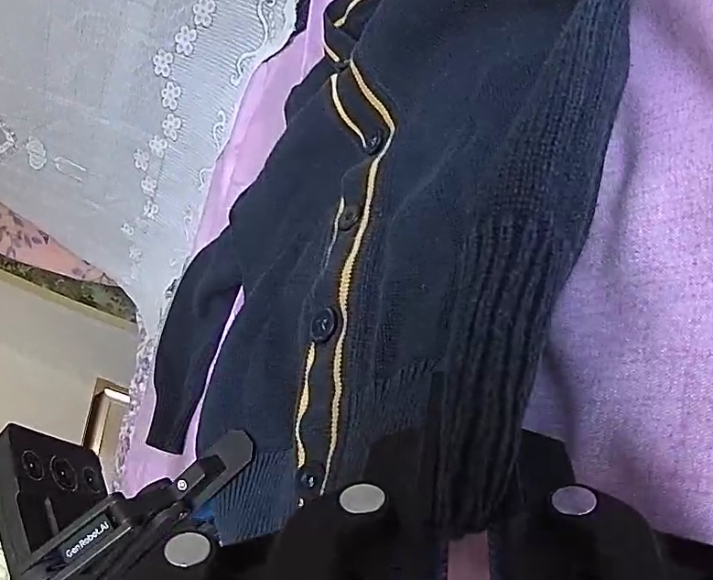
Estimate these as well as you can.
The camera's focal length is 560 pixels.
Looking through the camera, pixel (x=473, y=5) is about 226 millimeters away.
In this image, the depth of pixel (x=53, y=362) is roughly 1779 millimeters.
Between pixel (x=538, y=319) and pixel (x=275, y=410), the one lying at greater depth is pixel (x=275, y=410).
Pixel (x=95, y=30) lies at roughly 762 millimeters from the camera.
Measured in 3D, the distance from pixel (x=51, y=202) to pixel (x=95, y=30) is 495 millimeters.
